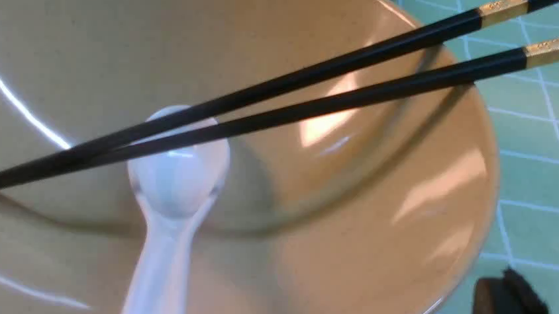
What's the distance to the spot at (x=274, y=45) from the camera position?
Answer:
27.8 cm
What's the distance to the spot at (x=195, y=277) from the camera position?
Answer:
24.6 cm
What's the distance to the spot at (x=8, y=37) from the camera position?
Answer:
26.5 cm
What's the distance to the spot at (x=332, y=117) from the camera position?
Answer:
27.2 cm
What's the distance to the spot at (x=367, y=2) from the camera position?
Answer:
25.7 cm
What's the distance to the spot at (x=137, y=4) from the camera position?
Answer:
28.0 cm
